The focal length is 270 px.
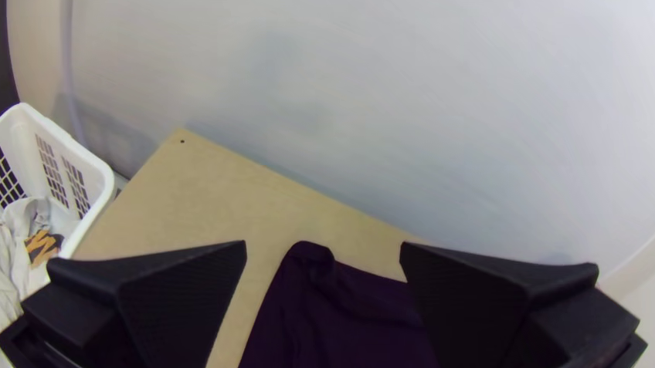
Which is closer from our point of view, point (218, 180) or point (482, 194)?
point (218, 180)

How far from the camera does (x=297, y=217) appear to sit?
1.265ft

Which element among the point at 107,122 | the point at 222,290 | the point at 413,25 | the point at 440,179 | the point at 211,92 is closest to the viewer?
the point at 222,290

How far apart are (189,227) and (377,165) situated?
306 mm

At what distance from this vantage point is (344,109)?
383 millimetres

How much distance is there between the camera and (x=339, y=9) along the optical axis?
282 mm

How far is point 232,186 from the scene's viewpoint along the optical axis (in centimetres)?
37.1

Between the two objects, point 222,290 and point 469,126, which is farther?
point 469,126

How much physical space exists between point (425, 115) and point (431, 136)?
0.125 feet

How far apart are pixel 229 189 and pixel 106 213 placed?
185 millimetres

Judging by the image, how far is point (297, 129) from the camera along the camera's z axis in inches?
16.51

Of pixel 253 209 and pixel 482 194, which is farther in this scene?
pixel 482 194

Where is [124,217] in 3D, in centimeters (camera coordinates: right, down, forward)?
(-25.9, 4.4, 26.7)

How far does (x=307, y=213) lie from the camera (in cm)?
39.8

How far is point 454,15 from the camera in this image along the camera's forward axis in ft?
0.838

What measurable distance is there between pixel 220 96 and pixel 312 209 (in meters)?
0.239

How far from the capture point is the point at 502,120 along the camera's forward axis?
13.28 inches

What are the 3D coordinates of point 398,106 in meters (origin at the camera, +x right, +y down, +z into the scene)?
(0.103, -0.112, 0.362)

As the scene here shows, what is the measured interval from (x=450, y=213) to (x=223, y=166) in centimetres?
42.3

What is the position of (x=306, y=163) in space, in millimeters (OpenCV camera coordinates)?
(-37, -36, 463)

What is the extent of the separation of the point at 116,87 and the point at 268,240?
46.8 centimetres

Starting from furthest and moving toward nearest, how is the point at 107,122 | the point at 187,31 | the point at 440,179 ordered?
the point at 107,122, the point at 440,179, the point at 187,31

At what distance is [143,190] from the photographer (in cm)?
30.2
